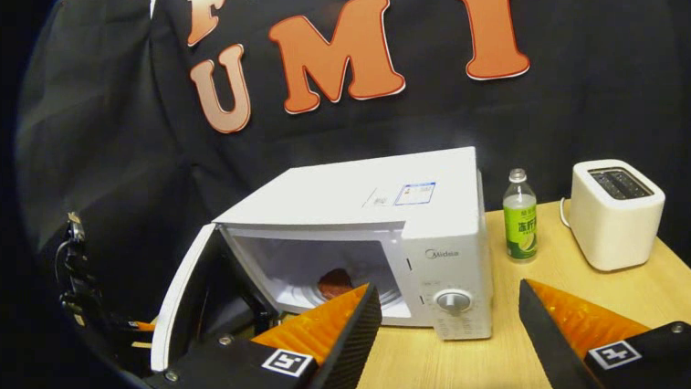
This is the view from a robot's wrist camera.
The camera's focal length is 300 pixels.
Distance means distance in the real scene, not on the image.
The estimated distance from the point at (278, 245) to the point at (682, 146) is 109.3 cm.
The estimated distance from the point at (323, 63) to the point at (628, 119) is 81.8 cm.
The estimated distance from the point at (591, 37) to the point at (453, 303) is 71.7 cm.
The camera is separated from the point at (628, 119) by 44.2 cm.
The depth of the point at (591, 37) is 39.7 cm.
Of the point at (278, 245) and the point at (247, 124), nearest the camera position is the point at (278, 245).
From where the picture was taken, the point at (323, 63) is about 67.7 cm away.
